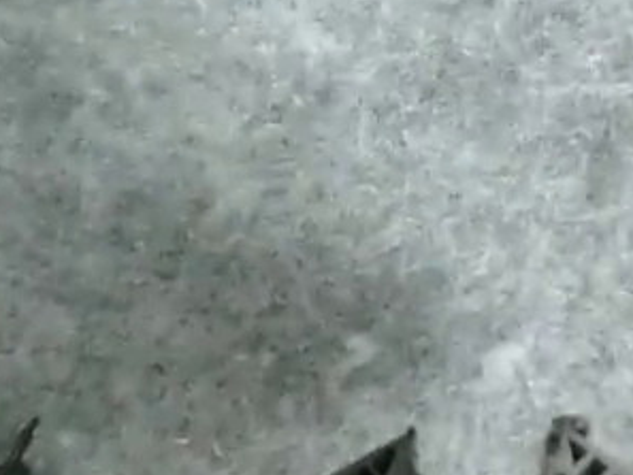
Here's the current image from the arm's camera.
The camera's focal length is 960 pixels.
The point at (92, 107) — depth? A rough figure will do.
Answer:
0.18 meters
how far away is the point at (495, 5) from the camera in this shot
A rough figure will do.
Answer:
0.18 meters
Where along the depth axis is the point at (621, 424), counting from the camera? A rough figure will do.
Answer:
0.15 meters
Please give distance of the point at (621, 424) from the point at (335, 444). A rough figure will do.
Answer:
0.05 meters
